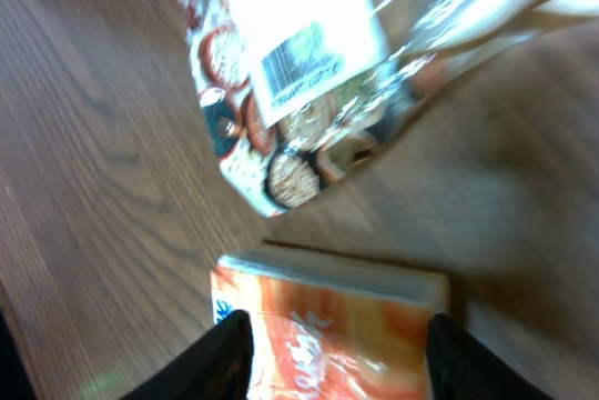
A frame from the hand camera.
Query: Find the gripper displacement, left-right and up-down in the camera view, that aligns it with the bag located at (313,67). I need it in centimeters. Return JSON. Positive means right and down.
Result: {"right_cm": -0.8, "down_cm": -6.3}
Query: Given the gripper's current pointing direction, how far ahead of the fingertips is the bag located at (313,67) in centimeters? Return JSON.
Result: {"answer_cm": 2.7}
